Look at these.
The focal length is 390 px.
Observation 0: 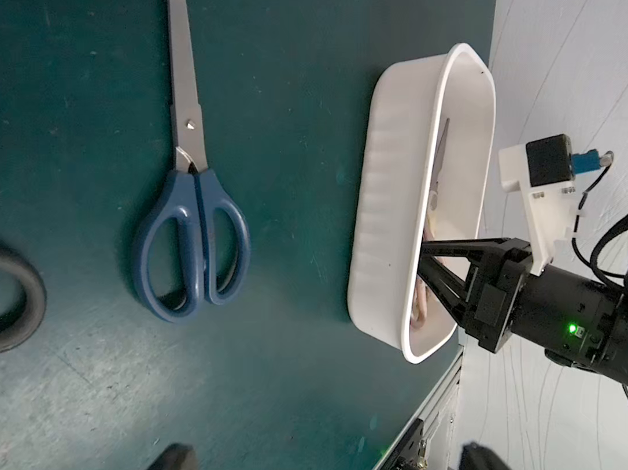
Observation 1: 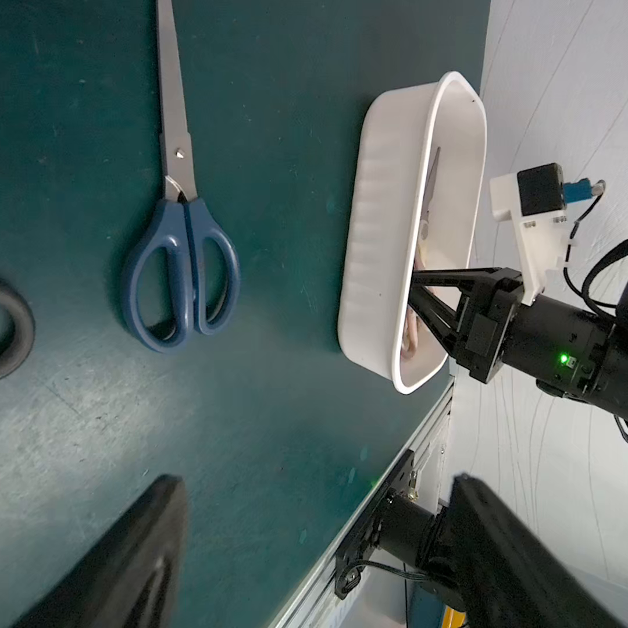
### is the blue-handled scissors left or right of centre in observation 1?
left

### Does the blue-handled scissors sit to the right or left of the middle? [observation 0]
left

